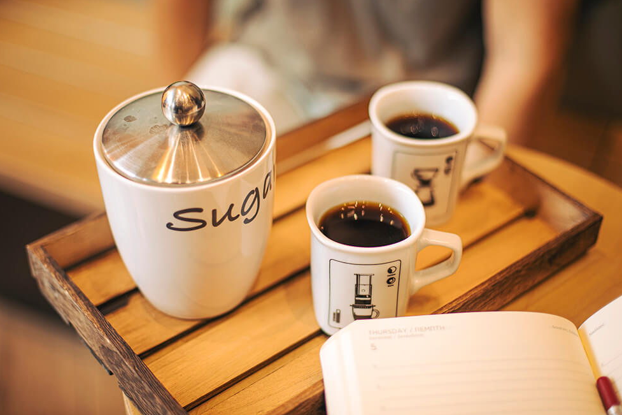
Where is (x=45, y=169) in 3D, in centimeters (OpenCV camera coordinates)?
(-67, -10, 138)

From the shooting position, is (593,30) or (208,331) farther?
(593,30)

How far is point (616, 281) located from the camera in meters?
0.57

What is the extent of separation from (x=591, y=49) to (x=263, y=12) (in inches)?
31.0

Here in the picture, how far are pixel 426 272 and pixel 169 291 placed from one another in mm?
231

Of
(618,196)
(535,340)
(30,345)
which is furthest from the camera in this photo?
(30,345)

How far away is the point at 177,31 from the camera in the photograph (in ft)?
3.62

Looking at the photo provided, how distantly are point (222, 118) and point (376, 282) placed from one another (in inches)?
7.2

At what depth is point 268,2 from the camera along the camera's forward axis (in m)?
1.01

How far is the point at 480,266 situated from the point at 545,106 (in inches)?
20.3

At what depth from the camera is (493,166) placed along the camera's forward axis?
62cm

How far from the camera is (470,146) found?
0.71 m

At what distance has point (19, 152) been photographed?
4.67 feet

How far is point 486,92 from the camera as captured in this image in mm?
901

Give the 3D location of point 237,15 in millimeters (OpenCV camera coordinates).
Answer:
(-147, -381, 1078)

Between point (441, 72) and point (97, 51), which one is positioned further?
point (97, 51)

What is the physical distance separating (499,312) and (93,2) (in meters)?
1.90

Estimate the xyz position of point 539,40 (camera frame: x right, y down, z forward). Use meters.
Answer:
(0.36, -0.26, 0.86)

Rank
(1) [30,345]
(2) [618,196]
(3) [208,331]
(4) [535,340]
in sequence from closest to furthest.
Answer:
1. (4) [535,340]
2. (3) [208,331]
3. (2) [618,196]
4. (1) [30,345]

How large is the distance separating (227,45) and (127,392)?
76cm

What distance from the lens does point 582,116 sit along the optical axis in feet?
4.70

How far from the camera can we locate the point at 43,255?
52 cm

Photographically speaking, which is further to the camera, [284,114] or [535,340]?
[284,114]
